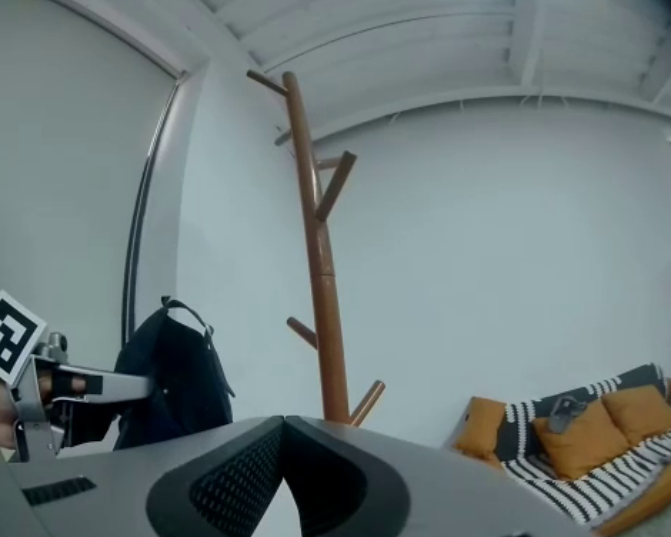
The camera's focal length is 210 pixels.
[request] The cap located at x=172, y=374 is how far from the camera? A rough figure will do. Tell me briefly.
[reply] It's roughly 19 centimetres from the lens.
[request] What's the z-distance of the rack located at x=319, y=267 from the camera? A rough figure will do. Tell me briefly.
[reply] 27 centimetres, roughly.
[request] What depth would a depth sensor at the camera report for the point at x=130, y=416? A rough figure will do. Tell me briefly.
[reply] Somewhere near 13 centimetres.
